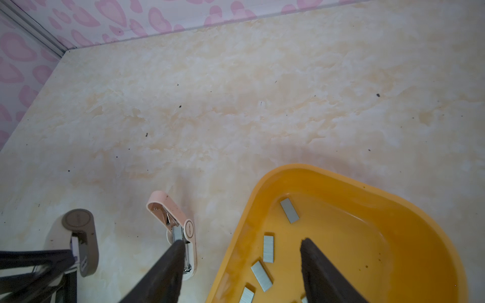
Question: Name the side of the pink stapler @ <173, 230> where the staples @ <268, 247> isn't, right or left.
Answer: left

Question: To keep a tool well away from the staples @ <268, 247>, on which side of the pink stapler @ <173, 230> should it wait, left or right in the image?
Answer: left

